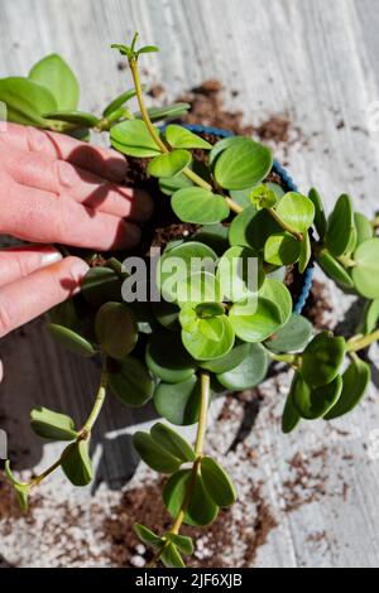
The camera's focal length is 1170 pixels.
The green leaf at pixel (351, 389), length end to end?
Approx. 4 cm.
The round leaf at pixel (340, 226) length?
Approx. 3 cm.
